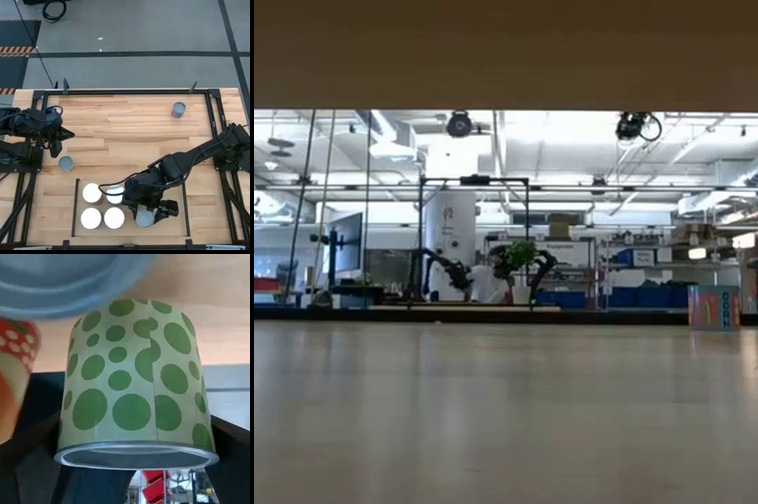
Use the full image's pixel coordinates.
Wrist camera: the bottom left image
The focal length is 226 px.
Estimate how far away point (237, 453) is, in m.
0.074
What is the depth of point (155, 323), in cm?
8.4
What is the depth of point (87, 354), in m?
0.085
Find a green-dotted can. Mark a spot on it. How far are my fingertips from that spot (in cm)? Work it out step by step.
Where the fingertips would meet: at (133, 418), depth ≈ 10.9 cm
Green-dotted can: at (133, 393), depth ≈ 7.2 cm
Ahead = object depth − fingertip depth = 7.2 − 10.9 = -3.7 cm
Right of the fingertips ≈ -0.4 cm
Down from the fingertips ≈ -1.4 cm
Distance = √(ahead² + right² + down²) = √((-3.7)² + (-0.4)² + (-1.4)²) = 4.0 cm
